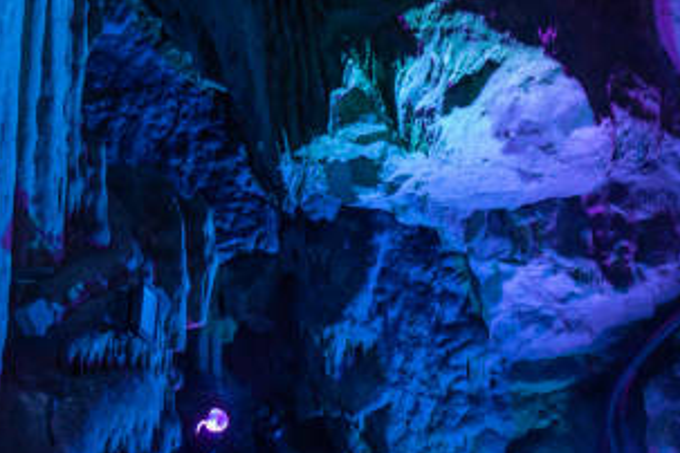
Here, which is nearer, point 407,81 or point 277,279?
point 407,81

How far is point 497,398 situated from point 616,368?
1.20 meters

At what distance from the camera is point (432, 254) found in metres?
7.36

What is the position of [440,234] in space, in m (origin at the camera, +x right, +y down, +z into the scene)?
(0.93, 0.07, 7.15)

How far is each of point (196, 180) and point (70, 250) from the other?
3.89m

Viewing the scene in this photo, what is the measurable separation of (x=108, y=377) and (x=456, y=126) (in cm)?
295

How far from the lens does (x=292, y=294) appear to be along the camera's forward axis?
7.68 metres

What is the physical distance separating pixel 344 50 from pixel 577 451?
16.0 ft

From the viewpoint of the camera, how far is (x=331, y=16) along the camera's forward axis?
508 cm

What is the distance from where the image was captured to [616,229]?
21.9 ft

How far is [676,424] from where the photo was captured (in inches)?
267

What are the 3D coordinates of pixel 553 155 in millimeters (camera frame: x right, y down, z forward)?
(1536, -509, 5571)

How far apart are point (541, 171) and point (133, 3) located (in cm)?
334

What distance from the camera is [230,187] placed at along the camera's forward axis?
7046 millimetres

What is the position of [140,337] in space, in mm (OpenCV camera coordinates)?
(-832, 470, 3499)

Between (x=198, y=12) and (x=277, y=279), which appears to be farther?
(x=277, y=279)

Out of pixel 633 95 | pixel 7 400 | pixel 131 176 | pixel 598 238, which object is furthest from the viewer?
pixel 598 238

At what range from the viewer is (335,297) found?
7.13 metres

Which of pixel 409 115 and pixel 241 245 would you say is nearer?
pixel 409 115

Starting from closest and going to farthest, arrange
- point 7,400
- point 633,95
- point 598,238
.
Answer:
1. point 7,400
2. point 633,95
3. point 598,238

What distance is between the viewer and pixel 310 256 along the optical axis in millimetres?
7391

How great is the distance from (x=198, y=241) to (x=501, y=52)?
2.20 m

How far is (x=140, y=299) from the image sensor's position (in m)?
3.56
